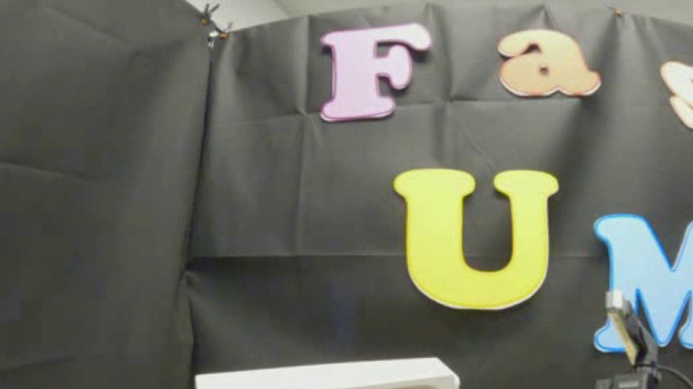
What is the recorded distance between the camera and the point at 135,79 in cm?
82.6

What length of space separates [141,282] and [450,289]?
0.578 m

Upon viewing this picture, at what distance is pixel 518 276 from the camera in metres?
0.701

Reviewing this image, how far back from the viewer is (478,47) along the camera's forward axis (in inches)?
33.92

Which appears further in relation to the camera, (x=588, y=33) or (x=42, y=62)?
(x=588, y=33)

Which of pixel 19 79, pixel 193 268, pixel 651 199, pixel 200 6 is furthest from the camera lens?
pixel 200 6

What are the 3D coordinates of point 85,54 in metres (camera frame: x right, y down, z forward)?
(-0.476, -0.342, 0.691)

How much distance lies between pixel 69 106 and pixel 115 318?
0.450 metres

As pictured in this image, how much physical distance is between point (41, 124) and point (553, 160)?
89.0cm

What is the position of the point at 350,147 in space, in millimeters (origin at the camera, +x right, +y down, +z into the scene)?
(9, -107, 861)

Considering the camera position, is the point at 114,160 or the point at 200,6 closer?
the point at 114,160

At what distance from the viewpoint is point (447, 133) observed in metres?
0.818

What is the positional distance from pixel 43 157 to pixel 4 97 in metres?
0.139

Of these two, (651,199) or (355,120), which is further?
(355,120)

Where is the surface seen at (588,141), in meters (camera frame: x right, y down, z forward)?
(0.460, -0.143, 0.739)

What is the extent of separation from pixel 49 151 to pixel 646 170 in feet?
3.468

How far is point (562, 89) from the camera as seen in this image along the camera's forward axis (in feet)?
2.569

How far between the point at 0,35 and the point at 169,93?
45.5 cm

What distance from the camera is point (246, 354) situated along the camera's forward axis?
790 mm

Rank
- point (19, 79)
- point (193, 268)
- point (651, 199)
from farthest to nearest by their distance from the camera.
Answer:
point (193, 268) → point (651, 199) → point (19, 79)

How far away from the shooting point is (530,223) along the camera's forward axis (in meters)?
0.721

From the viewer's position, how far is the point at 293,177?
2.867ft

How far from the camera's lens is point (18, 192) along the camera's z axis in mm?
524
